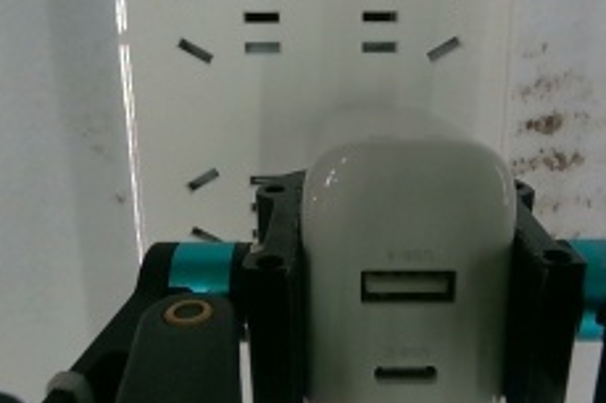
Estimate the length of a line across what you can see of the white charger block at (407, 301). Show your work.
Actual size ≈ 2.9 cm
Edge pixels: (309, 301), (504, 301)
Size in the image = 504 − 309 = 195 px
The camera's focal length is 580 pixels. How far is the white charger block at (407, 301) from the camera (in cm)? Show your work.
Depth = focal length × actual size ÷ size in the image = 580 × 2.9 ÷ 195 = 8.6 cm
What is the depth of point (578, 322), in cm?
7.9
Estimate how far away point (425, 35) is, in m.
0.125
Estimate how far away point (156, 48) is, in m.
0.122
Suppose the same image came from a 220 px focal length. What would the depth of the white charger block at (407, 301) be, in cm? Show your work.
Depth = focal length × actual size ÷ size in the image = 220 × 2.9 ÷ 195 = 3.3 cm
